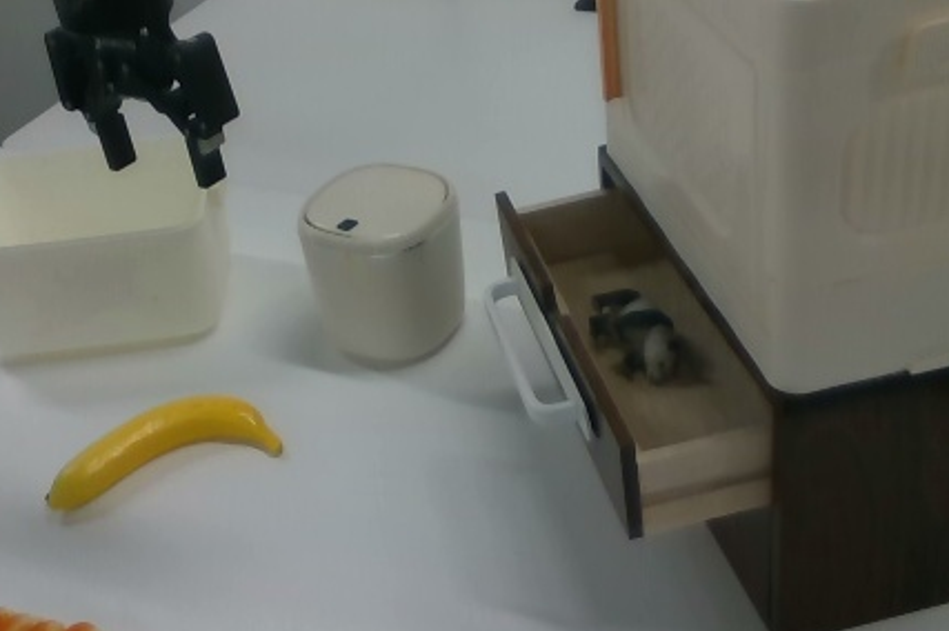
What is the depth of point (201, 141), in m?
0.883
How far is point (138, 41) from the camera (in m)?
0.863
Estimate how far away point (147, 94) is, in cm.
87.5
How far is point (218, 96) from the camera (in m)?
0.872
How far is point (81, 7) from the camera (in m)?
0.841
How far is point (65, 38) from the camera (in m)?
0.919
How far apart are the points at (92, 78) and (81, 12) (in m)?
0.069
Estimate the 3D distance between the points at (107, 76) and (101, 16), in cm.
6.6
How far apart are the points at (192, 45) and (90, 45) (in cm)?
9.2
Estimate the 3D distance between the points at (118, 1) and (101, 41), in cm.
5.5
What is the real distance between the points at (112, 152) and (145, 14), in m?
0.133
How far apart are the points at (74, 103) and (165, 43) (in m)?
0.113
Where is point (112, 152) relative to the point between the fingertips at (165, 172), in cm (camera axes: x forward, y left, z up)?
1.5, 4.0, 1.5
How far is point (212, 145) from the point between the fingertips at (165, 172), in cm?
6.1
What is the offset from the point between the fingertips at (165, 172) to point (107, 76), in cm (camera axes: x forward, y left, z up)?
-3.5, 3.2, 6.1
